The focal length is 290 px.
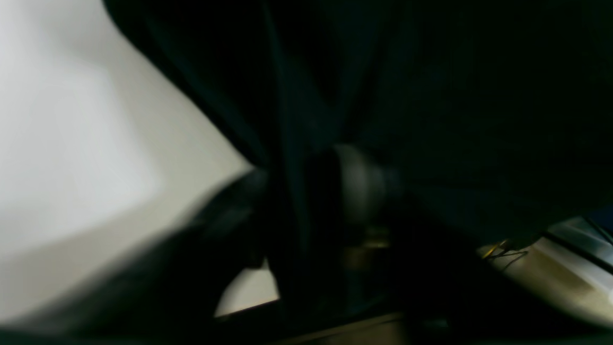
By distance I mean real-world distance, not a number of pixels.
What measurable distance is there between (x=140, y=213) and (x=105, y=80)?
0.188 ft

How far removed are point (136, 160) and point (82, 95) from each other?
0.03 metres

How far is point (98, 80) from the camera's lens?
0.392 ft

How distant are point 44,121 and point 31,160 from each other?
21 millimetres

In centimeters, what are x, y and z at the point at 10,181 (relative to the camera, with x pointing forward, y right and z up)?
(13.6, -13.7, -0.4)

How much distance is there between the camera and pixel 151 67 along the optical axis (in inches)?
4.42

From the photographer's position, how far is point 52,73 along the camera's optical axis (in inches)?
4.77

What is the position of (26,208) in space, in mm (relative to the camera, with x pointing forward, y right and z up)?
(139, -133, -17)

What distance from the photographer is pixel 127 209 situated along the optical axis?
133 mm

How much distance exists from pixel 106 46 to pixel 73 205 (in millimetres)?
74

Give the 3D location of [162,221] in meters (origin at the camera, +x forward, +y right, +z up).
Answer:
(0.132, -0.065, -0.022)

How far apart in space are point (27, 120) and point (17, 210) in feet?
0.15

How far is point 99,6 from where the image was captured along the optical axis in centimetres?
11.2

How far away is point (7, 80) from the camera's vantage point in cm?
12.5

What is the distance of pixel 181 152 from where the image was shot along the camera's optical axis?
121 mm

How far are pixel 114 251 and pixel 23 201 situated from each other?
49 mm

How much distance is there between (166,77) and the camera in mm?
113

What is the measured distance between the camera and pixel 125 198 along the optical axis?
131mm
